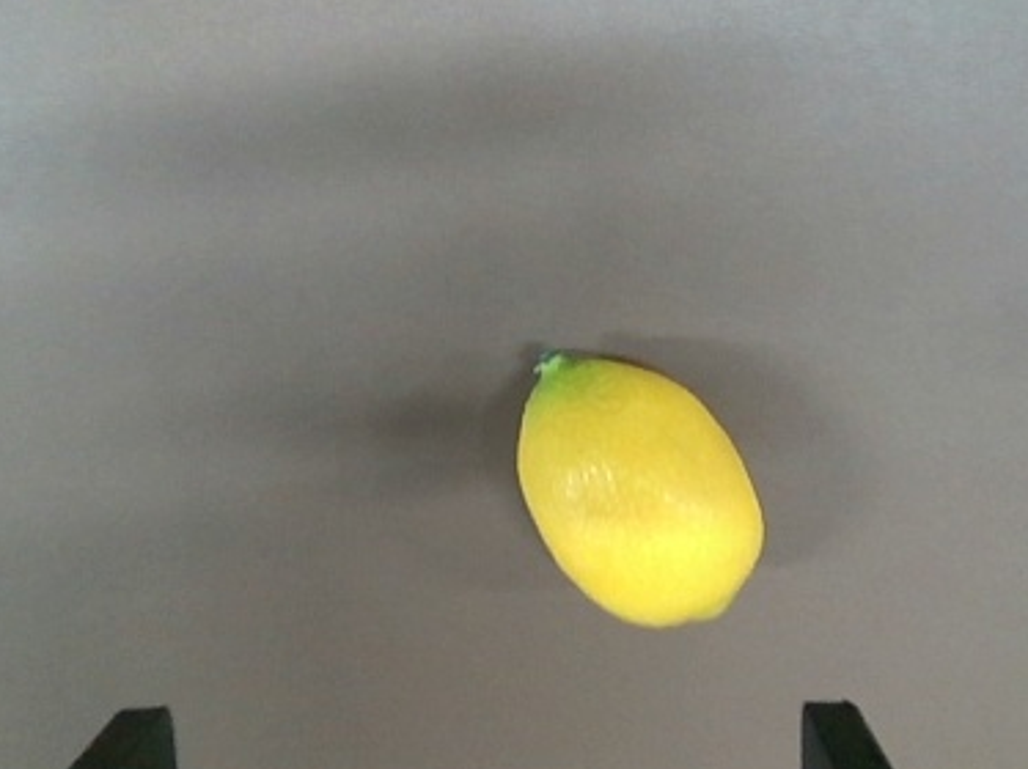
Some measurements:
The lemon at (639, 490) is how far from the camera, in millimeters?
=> Around 299 millimeters.
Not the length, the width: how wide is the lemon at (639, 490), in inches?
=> Around 2.9 inches, I'd say.
